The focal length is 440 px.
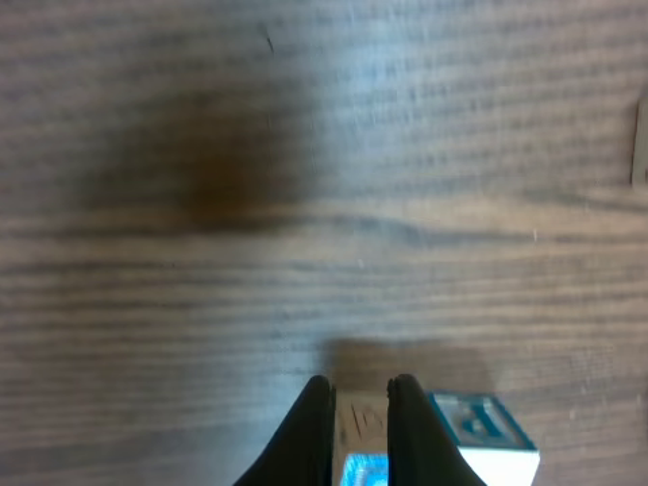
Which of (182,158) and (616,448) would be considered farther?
(616,448)

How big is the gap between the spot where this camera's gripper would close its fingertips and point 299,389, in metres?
0.052

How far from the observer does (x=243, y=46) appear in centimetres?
11.5

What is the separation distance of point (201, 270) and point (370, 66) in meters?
0.075

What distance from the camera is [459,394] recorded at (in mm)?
150

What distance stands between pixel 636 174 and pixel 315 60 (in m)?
0.107

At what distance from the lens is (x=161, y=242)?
0.126 meters

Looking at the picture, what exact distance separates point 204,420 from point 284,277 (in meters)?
0.054

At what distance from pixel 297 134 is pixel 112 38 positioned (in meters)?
0.051

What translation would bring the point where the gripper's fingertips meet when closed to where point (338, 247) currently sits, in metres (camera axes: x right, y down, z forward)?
(-0.002, -0.032, 0.037)

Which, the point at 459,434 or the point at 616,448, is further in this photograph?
the point at 616,448

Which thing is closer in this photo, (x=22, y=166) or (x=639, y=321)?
(x=22, y=166)

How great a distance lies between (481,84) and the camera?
123 millimetres

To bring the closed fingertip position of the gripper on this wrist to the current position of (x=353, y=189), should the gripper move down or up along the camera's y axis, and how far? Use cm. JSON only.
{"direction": "up", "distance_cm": 4.9}

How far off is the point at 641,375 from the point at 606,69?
114mm

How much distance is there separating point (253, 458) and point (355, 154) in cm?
10.5

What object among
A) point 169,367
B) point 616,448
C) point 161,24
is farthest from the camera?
point 616,448

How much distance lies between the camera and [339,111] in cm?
12.1

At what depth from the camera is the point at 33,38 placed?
0.363 feet

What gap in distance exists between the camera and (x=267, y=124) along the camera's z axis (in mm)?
121

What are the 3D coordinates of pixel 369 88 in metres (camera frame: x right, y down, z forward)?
(0.013, -0.043, 0.121)

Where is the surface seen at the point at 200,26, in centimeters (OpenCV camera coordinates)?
(-3.1, -5.5, 11.3)

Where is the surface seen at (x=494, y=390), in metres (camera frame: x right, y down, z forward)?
(0.061, 0.053, 0.152)

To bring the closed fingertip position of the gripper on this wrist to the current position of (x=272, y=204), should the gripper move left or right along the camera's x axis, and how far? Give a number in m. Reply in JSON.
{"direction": "left", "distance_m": 0.021}

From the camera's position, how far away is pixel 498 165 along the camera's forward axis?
0.130 meters

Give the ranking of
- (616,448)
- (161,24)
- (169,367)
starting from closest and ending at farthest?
(161,24)
(169,367)
(616,448)

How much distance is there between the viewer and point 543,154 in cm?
13.0
